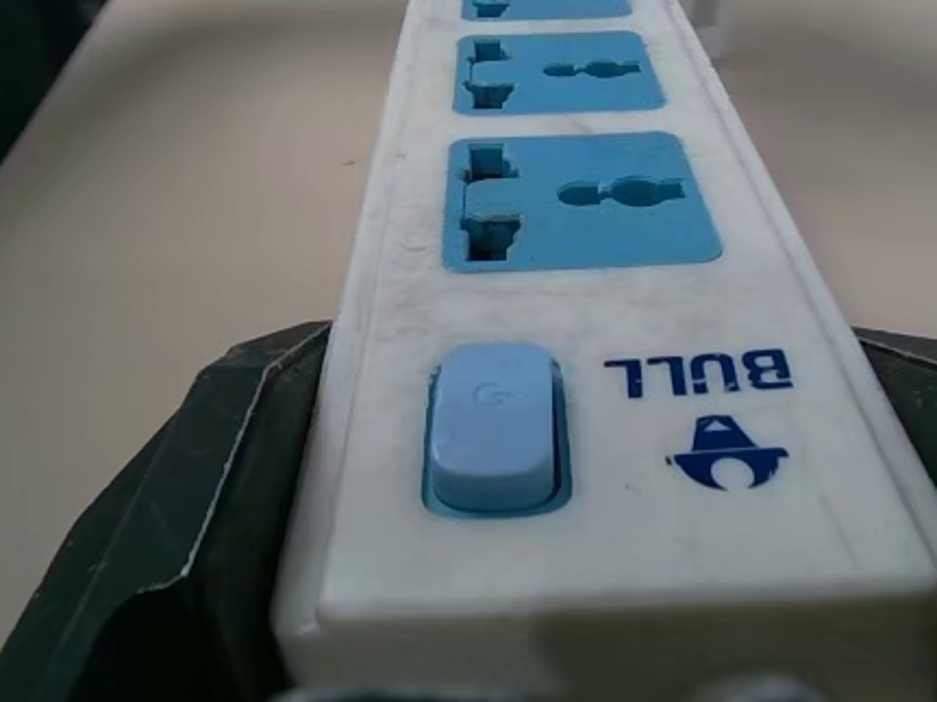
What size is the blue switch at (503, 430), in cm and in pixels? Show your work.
Physical size ≈ 1.1 cm
Endpoints: (427, 430), (564, 430)
Size in pixels = 564 − 427 = 137 px
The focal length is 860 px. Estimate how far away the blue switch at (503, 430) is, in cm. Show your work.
Distance = focal length × physical size ÷ size in pixels = 860 × 1.1 ÷ 137 = 6.9 cm
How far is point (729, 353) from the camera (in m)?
0.079
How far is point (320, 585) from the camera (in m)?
0.062
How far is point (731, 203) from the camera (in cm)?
10.2
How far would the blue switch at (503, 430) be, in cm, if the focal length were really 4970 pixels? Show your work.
Distance = focal length × physical size ÷ size in pixels = 4970 × 1.1 ÷ 137 = 39.9 cm
